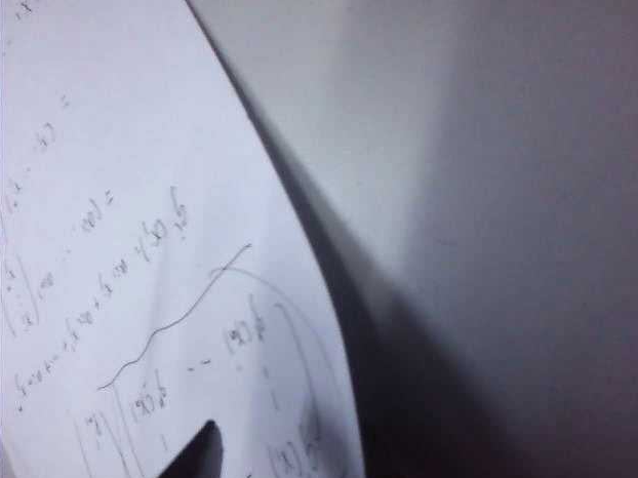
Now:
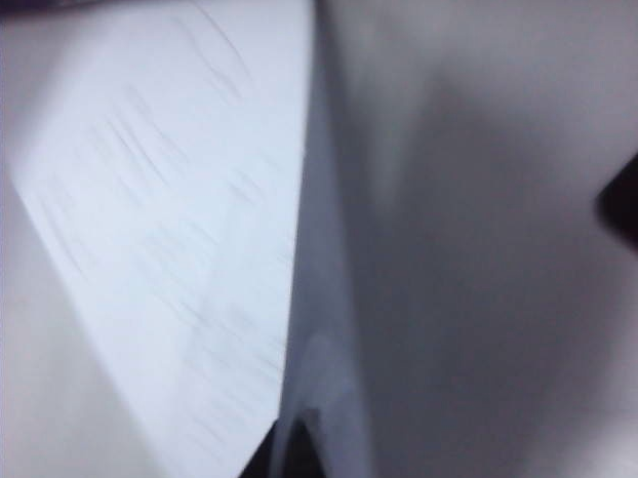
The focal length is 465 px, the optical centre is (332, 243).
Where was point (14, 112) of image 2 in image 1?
out of view
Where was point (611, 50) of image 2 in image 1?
out of view
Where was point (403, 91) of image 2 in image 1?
out of view
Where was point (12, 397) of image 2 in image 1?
out of view
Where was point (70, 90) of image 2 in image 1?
out of view
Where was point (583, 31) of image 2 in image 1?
out of view
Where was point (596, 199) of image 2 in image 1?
out of view
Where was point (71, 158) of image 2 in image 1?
out of view
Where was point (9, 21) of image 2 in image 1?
out of view
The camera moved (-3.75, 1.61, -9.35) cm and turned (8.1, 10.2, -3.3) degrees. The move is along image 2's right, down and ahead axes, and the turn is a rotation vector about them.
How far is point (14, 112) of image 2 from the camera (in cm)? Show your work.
Match in image 1: out of view, so can't triangulate
Depth by eye ≈ 30.9 cm
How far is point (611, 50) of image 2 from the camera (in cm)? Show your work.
Match in image 1: out of view, so can't triangulate
Depth by eye ≈ 16.2 cm
